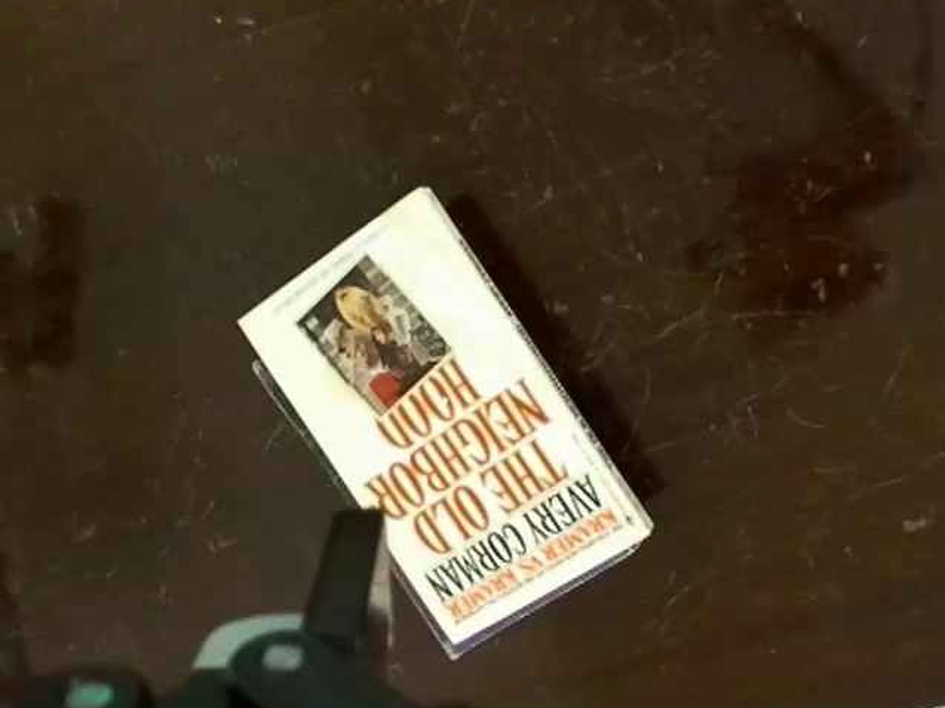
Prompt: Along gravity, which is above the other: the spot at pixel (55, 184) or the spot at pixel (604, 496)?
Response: spot at pixel (604, 496)

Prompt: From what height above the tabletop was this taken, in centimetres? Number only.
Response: 49.3

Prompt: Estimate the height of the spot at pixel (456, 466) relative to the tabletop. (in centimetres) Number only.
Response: 4.9

